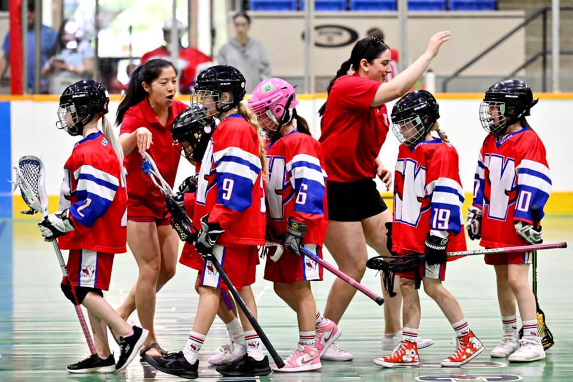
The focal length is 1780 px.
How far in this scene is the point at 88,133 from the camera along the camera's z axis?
8430 mm

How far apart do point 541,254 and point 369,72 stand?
6.98 meters

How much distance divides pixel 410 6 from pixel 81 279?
1654 cm

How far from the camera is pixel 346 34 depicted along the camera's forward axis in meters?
23.5

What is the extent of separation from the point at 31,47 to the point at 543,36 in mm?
6239

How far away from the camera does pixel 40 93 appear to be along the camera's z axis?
21500 mm

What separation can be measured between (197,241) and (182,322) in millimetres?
3099

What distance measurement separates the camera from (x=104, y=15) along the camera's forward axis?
21.8 meters

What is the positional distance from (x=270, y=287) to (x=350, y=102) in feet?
14.8

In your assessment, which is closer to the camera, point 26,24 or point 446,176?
point 446,176

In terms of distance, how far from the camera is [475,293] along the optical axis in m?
12.6

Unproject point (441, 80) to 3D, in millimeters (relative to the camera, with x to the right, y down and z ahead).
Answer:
(1920, -1373, 22078)

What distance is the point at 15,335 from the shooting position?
10.1 m

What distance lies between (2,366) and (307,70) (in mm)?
13826

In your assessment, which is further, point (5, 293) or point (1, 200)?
point (1, 200)

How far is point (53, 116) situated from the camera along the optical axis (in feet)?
69.3

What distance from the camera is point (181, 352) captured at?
8141 mm

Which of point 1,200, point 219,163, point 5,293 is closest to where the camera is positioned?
point 219,163

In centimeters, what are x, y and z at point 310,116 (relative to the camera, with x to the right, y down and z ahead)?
(29, -90, 2152)

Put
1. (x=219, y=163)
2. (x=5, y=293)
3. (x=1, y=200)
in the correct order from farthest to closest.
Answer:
(x=1, y=200) → (x=5, y=293) → (x=219, y=163)

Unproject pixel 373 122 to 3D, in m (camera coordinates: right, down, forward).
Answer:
(0.46, -0.37, 9.44)

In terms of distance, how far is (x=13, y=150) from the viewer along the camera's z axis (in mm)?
20875
